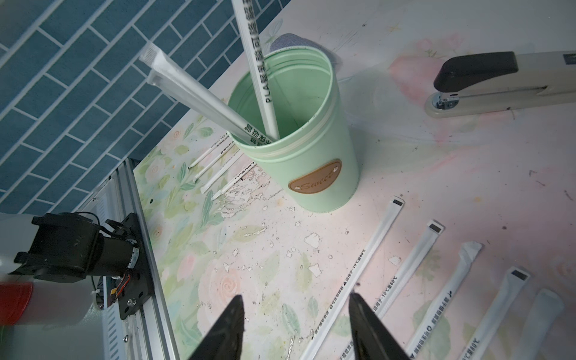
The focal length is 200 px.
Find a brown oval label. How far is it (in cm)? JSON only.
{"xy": [315, 181], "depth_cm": 21.0}
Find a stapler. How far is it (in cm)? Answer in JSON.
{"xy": [490, 81], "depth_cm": 21.7}
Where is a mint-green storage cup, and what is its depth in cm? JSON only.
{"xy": [309, 161], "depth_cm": 18.3}
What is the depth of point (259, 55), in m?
0.153
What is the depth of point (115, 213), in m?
0.493
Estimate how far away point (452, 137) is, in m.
0.254
